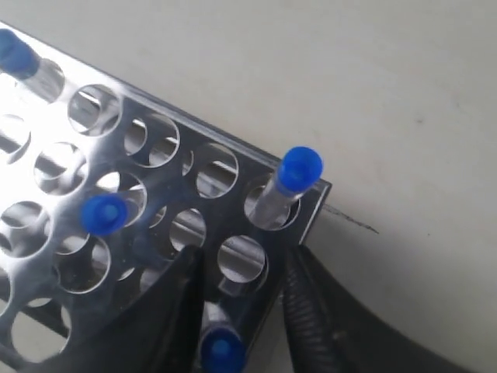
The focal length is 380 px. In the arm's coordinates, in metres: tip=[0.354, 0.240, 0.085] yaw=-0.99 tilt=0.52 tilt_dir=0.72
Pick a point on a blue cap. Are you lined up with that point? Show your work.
Blue cap: pixel (104, 213)
Where the gripper would land: (248, 267)
Error right in the image ≈ -0.039 m
Error up in the image ≈ 0.017 m
Image right, in the arm's axes = (cos(yaw), sin(yaw)) = (cos(-0.99), sin(-0.99)) = (0.549, -0.836)
Image up, in the arm's axes = (-sin(yaw), cos(yaw)) = (0.836, 0.549)
Move = error right × image right + error up × image up = -0.039 × (0.549, -0.836) + 0.017 × (0.836, 0.549) = (-0.007, 0.042) m
New position = tip + move = (0.354, 0.240) + (-0.007, 0.042) = (0.347, 0.282) m
Length of the move = √((-0.007)² + 0.042²) = 0.043 m
Lined up (within 0.02 m)? 0.043 ≥ 0.02, so no
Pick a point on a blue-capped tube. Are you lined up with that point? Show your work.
Blue-capped tube: pixel (299, 170)
Where the gripper would land: (248, 267)
Error right in the image ≈ 0.016 m
Error up in the image ≈ 0.030 m
Image right, in the arm's axes = (cos(yaw), sin(yaw)) = (cos(-0.99), sin(-0.99)) = (0.549, -0.836)
Image up, in the arm's axes = (-sin(yaw), cos(yaw)) = (0.836, 0.549)
Move = error right × image right + error up × image up = 0.016 × (0.549, -0.836) + 0.030 × (0.836, 0.549) = (0.034, 0.003) m
New position = tip + move = (0.354, 0.240) + (0.034, 0.003) = (0.388, 0.243) m
Length of the move = √(0.034² + 0.003²) = 0.034 m
Lined up (within 0.02 m)? 0.034 ≥ 0.02, so no
